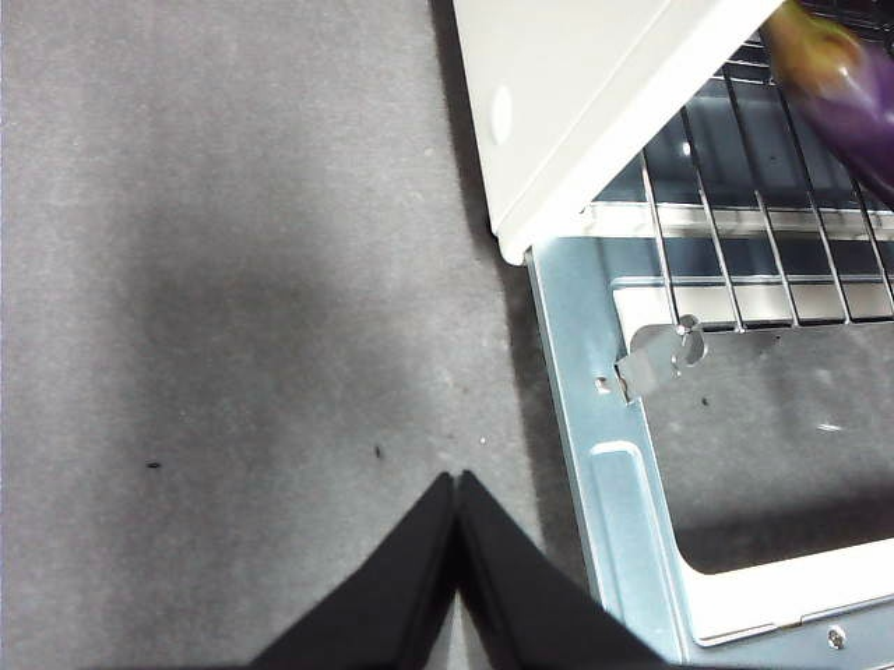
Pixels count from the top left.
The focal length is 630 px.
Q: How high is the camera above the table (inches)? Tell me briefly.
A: It's 9.1 inches up.
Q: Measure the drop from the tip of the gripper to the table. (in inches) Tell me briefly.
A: I'd estimate 4.4 inches.
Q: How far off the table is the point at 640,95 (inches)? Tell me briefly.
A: Its height is 4.8 inches.
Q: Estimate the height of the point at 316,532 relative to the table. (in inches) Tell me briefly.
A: It's 0.0 inches up.
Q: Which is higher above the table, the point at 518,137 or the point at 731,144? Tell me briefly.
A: It's the point at 518,137.
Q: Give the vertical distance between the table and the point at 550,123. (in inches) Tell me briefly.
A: It's 3.3 inches up.
